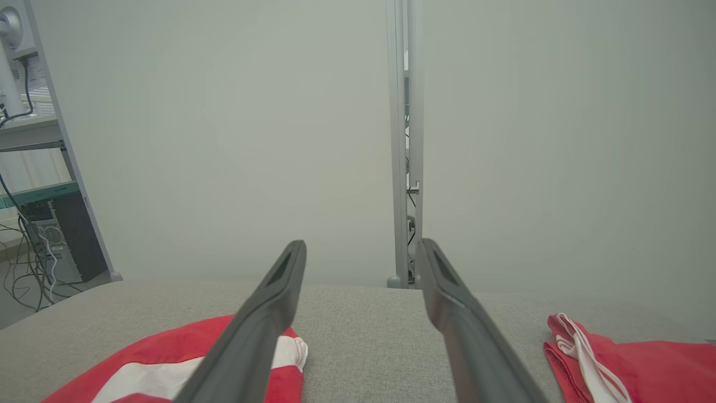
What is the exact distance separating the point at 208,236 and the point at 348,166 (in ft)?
1.545

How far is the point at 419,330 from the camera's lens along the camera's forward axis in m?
0.344

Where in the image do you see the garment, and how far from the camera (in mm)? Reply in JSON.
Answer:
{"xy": [156, 349], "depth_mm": 256}

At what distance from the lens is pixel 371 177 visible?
68.5 centimetres

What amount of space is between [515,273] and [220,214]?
81.2 centimetres

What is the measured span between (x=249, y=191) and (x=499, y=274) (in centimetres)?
69.7

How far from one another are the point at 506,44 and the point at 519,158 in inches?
9.22

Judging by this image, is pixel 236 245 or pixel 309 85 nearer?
pixel 309 85

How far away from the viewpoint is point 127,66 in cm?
69.6

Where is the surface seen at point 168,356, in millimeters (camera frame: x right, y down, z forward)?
(-176, 125, 253)

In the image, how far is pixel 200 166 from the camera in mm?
750

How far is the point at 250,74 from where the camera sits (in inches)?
25.87

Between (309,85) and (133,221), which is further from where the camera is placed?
(133,221)

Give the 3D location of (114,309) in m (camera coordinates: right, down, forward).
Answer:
(-0.401, 0.142, 0.443)

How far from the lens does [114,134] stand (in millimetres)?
760

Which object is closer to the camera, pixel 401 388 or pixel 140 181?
pixel 401 388

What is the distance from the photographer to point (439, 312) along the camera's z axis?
0.081m

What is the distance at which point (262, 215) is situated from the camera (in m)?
0.763
